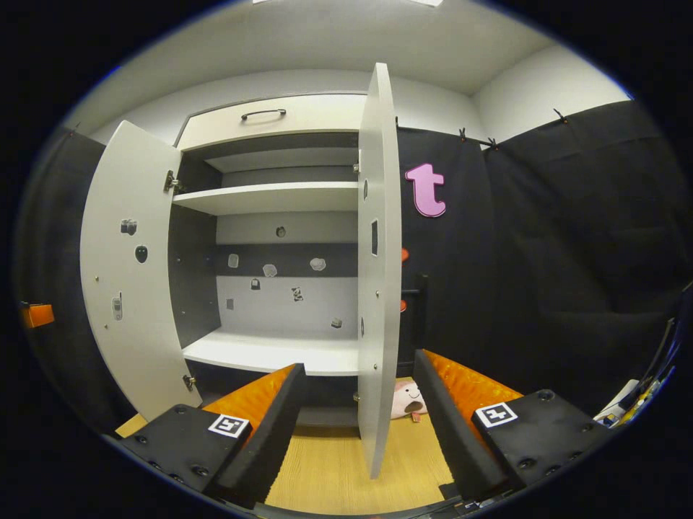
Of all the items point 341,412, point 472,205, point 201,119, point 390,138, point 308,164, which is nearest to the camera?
point 390,138

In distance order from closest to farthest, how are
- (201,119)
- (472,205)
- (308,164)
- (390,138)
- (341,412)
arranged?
(390,138)
(201,119)
(341,412)
(308,164)
(472,205)

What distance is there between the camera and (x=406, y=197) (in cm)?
91.5

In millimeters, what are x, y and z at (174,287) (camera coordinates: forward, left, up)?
(464, 438, -78)

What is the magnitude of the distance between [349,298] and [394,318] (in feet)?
1.815

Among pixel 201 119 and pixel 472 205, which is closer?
pixel 201 119

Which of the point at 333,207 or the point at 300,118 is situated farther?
the point at 333,207

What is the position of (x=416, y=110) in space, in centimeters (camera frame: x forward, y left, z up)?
(104.5, -39.6, 99.6)

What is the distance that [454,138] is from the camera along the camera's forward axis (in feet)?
3.127

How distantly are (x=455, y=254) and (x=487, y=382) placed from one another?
93.0 cm

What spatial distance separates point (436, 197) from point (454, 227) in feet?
0.559

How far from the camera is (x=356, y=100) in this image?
1.423 ft

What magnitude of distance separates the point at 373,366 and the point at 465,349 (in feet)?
2.952

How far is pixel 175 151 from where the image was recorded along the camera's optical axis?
386mm

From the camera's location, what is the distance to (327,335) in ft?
2.256

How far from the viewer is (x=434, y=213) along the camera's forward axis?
921 millimetres

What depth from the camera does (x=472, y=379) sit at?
0.094 meters

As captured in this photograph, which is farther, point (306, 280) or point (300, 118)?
point (306, 280)

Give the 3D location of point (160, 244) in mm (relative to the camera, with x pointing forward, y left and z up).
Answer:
(406, 430, 42)

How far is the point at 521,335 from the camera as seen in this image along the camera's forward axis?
2.434ft

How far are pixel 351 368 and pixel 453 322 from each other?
64.5 centimetres

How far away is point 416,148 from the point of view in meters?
0.929

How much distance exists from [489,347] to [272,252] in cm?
108.1
